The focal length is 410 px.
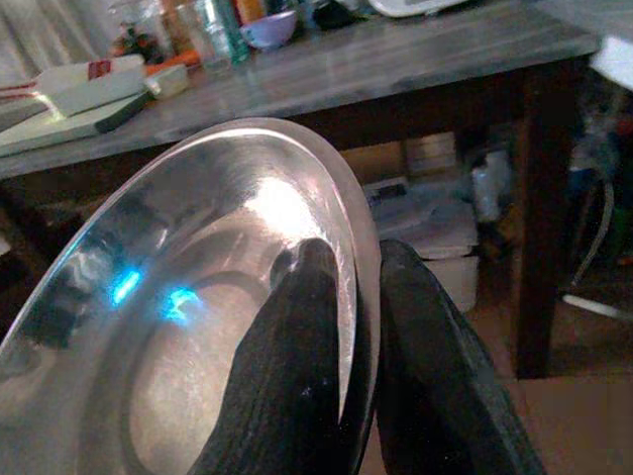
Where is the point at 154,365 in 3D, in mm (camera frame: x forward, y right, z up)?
(170, -67, -53)

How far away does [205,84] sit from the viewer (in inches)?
34.11

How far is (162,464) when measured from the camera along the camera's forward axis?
0.458 feet

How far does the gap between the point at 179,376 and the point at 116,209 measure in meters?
0.07

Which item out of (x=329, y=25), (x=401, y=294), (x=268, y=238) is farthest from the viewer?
(x=329, y=25)

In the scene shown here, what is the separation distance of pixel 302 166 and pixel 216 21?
895 mm

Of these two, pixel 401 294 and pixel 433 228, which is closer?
pixel 401 294

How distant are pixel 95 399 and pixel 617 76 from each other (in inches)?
21.85

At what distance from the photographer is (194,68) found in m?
1.05

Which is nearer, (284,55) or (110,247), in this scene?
(110,247)

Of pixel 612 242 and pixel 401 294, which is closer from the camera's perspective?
pixel 401 294

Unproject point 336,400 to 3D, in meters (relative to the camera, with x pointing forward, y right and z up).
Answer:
(0.063, 0.003, -0.025)

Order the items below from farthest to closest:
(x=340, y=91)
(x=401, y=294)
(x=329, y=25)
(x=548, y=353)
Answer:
(x=329, y=25), (x=548, y=353), (x=340, y=91), (x=401, y=294)

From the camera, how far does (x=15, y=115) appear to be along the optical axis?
883 mm

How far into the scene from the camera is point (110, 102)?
0.85 metres

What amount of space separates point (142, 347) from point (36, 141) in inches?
31.39

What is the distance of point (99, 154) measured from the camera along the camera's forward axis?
67.3 cm

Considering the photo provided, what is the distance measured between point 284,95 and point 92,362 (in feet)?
1.69

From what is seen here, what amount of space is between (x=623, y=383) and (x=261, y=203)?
3.285 ft

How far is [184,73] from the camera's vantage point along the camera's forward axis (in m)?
0.84

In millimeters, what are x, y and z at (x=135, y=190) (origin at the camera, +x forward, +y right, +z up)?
(172, -76, 20)

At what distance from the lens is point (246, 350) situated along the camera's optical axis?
0.07m

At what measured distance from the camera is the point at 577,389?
864mm
